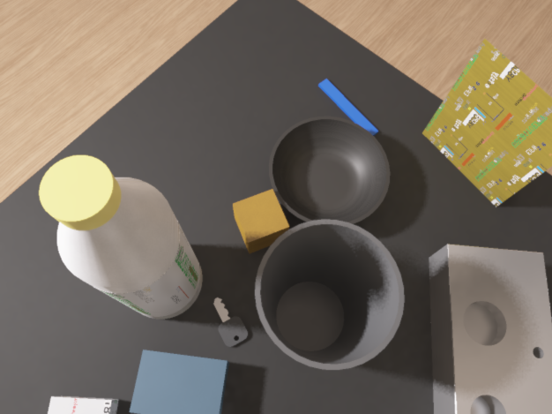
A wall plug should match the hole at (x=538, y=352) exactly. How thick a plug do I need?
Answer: about 0.8 centimetres
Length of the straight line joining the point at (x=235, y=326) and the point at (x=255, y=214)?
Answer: about 8.8 centimetres
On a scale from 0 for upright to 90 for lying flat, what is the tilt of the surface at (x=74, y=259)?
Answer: about 25°
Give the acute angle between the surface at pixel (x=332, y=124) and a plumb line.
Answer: about 27°
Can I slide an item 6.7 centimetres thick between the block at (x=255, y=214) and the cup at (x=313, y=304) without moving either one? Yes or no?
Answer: no
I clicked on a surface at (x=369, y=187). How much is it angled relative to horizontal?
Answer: about 48°
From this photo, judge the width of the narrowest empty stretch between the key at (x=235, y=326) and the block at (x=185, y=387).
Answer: about 1.1 centimetres
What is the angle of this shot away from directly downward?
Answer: about 20°
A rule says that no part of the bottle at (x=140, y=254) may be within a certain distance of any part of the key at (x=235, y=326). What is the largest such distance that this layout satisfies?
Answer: about 1.4 centimetres
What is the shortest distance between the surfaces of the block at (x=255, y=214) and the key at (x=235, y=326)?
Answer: about 4.3 centimetres
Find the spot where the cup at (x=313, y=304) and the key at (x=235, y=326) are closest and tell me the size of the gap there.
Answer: about 2.0 centimetres
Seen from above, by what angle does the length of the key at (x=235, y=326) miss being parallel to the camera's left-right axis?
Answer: about 61°
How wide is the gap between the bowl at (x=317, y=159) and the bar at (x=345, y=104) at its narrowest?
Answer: about 2.4 centimetres
